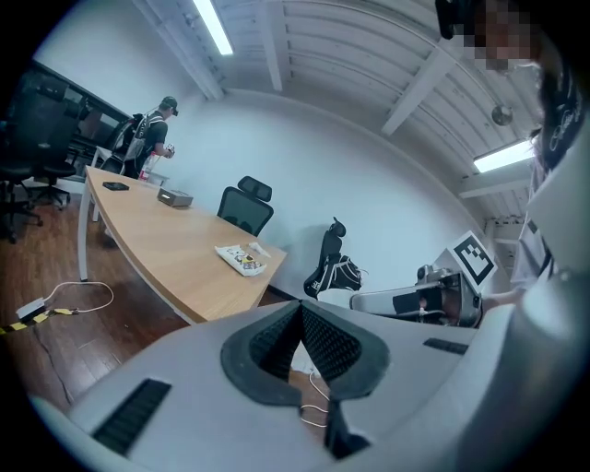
farther from camera: the point at <218, 310> or the point at <271, 115>?
[A] the point at <218, 310>
[B] the point at <271, 115>
[B] the point at <271, 115>
Checking: how far is the point at <361, 182> from my camera right now?
[A] 1.70 m
[B] 1.15 m
[C] 0.78 m
[A] 1.70 m
Find the distance between the point at <245, 216> and the camera.
[A] 0.86 m
[B] 1.32 m
[B] 1.32 m
Taking 0.18 m as the threshold, is the point at <190, 271> beyond it from the camera?
[A] Yes
[B] No
[A] Yes
Need depth of the point at <280, 196> from the camera.
[A] 1.75 m
[B] 1.19 m
[A] 1.75 m
Distance of the point at <231, 132> from the lens?
[A] 1.01 m
[B] 1.75 m
[B] 1.75 m
